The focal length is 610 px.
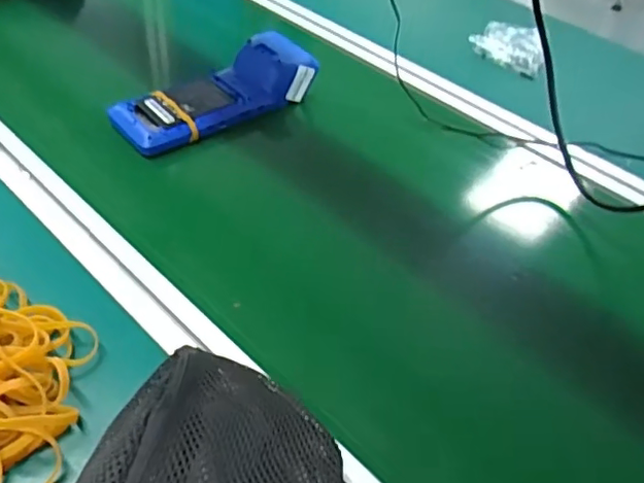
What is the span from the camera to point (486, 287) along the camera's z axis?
76.7 centimetres

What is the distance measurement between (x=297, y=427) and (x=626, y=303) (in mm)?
399

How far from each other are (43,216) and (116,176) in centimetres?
62.7

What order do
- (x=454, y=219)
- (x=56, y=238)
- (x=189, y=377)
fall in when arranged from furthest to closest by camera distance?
(x=454, y=219), (x=56, y=238), (x=189, y=377)

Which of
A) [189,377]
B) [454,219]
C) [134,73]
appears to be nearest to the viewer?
[189,377]

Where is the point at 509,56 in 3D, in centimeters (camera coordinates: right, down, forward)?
(22.8, -22.6, 75.1)

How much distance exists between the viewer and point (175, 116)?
1.968 feet

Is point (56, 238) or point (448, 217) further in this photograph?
point (448, 217)

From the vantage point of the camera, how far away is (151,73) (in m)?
1.11

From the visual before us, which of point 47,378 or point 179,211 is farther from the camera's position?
point 179,211

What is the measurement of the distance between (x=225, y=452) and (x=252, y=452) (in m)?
0.02

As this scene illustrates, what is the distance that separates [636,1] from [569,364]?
2200 mm

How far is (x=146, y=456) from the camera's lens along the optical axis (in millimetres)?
290

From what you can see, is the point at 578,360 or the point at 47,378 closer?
the point at 47,378

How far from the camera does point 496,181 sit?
76.2 cm

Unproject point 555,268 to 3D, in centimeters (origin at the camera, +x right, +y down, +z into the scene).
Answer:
(25.5, 2.9, 67.4)

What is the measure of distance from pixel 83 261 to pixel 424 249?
0.48m

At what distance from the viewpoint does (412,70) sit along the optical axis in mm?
741

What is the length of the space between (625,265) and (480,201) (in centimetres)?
21.7

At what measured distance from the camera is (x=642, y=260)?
0.58m

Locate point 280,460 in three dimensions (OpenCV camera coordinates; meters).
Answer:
(-0.022, 0.118, 0.325)

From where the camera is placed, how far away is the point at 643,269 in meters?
0.58

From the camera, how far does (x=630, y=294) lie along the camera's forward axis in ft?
1.95
